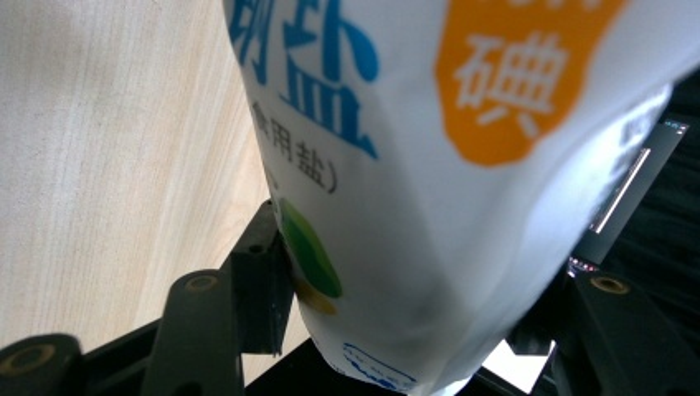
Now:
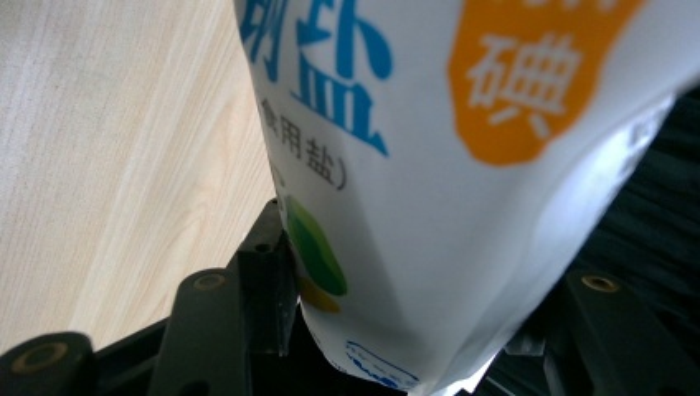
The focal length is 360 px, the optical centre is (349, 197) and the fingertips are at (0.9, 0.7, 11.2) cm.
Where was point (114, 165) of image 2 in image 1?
[156, 192]
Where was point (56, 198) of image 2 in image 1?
[107, 228]
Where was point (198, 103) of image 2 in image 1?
[228, 124]
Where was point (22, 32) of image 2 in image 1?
[66, 78]
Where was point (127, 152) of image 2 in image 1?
[167, 178]
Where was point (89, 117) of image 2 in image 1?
[130, 149]
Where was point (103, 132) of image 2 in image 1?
[143, 162]
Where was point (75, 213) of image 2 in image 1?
[124, 240]
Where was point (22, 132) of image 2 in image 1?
[73, 169]
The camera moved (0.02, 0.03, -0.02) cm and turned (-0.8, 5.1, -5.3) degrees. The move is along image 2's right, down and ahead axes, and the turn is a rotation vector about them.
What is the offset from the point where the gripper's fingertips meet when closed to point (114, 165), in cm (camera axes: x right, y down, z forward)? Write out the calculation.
Match in image 1: (156, 192)
Lens distortion: small
Without the rotation = (156, 192) rotated by (0.8, -5.1, 5.3) degrees = (114, 166)
Shift in y = 166 − 165 = 1 px, too small to triangulate
Depth ≈ 18.0 cm
Right of the camera = (x − centre x) × depth / focal length = (114 − 349) × 18.0 / 360 = -11.8 cm
Down from the camera = (y − centre y) × depth / focal length = (165 − 197) × 18.0 / 360 = -1.6 cm
Offset = (right, down, depth) − fingertips = (-11.8, -1.6, 18.0) − (0.9, 0.7, 11.2) = (-12.7, -2.3, 6.8) cm
Between the fingers? no
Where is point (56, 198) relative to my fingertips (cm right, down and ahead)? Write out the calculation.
Match in image 1: (107, 228)
Lens distortion: small
Without the rotation = (107, 228) rotated by (0.8, -5.1, 5.3) degrees = (56, 199)
Shift in y = 199 − 198 = 1 px, too small to triangulate
Depth ≈ 16.4 cm
Right of the camera ≈ -13.5 cm
Down from the camera ≈ 0.1 cm
Offset = (right, down, depth) − fingertips = (-13.5, 0.1, 16.4) − (0.9, 0.7, 11.2) = (-14.4, -0.6, 5.2) cm
Between the fingers? no
